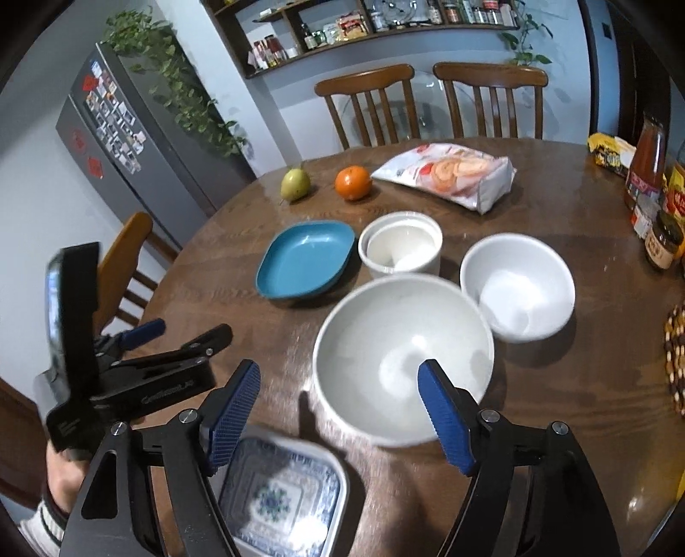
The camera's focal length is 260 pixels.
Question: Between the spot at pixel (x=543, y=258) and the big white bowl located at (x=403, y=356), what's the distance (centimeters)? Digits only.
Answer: 17.8

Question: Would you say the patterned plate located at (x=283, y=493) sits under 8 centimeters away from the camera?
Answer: No.

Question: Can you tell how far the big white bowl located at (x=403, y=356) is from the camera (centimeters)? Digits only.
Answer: 24.1

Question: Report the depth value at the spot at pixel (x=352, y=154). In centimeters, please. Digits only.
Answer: 56.2

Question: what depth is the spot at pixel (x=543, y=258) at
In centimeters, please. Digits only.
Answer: 20.8

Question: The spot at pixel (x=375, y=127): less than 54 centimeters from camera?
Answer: No.

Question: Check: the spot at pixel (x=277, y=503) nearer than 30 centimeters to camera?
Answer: Yes.

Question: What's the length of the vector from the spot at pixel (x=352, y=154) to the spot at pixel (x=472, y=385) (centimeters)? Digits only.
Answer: 56.0

